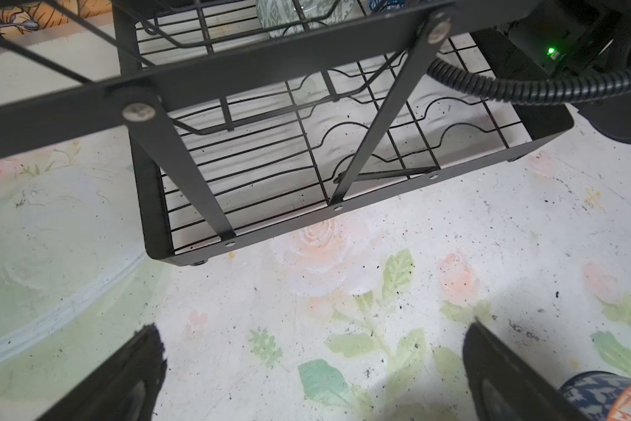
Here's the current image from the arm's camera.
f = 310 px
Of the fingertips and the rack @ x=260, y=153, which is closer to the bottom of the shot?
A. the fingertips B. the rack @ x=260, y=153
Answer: A
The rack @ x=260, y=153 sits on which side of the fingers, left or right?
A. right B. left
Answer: B
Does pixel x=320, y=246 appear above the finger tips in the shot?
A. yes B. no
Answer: A
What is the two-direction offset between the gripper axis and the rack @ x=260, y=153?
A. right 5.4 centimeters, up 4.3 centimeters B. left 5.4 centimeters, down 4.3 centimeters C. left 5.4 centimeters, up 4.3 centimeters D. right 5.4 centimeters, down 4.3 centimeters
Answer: B
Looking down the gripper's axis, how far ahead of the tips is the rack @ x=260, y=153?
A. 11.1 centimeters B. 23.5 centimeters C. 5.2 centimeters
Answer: B
